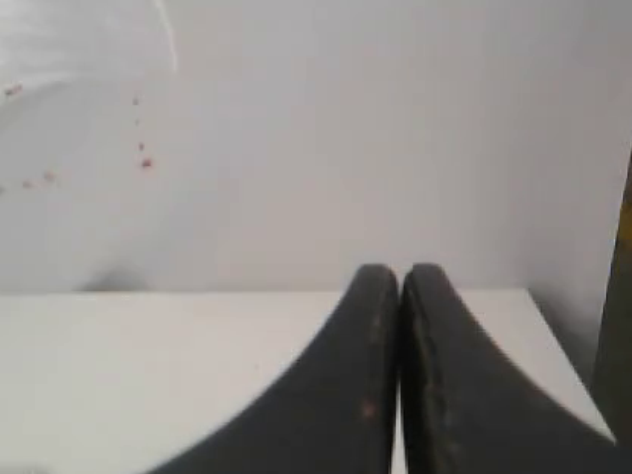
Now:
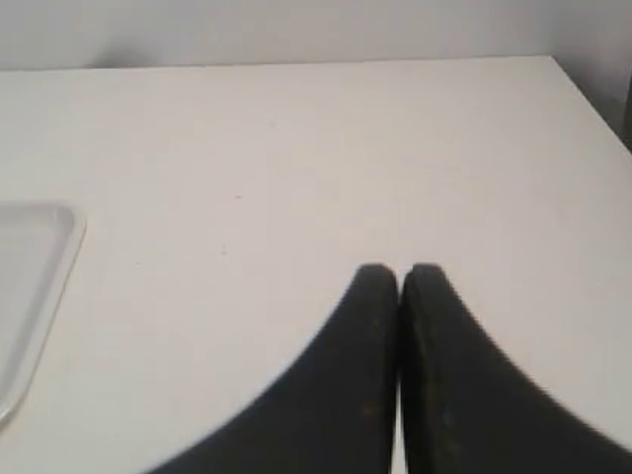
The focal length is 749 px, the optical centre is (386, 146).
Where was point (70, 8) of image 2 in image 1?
[70, 239]
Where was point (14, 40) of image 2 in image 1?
[12, 267]
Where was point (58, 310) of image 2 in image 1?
out of view
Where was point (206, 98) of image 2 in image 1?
[191, 333]
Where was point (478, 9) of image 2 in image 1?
[456, 246]
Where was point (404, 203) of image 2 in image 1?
out of view
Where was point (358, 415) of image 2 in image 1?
on the gripper
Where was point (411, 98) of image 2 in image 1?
hidden
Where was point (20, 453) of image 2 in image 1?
out of view
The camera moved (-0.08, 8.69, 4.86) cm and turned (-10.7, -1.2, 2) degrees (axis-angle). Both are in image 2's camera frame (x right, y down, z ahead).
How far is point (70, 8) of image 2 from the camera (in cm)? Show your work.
In image 1: (70, 239)
Lens distortion: small
Corrected for the turn = (70, 239) rotated by (10.7, 1.2, -2) degrees = (91, 109)
Disparity in y = 109 − 8 = 101 px
Pixels from centre = 109 − 146 = -37 px
Depth = (focal length × move down − pixels from centre × move ahead) / disparity = (749 × 8.69 − (-37) × 4.86) / 101 = (6508.81 − (-179.82)) / 101 = 6688.63 / 101 = 66.2 cm
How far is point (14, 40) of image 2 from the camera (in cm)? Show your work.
In image 1: (12, 267)
Lens distortion: small
Corrected for the turn = (12, 267) rotated by (10.7, 1.2, -2) degrees = (38, 138)
Disparity in y = 138 − 40 = 98 px
Pixels from centre = 138 − 146 = -8 px
Depth = (focal length × move down − pixels from centre × move ahead) / disparity = (749 × 8.69 − (-8) × 4.86) / 98 = (6508.81 − (-38.88)) / 98 = 6547.69 / 98 = 66.8 cm
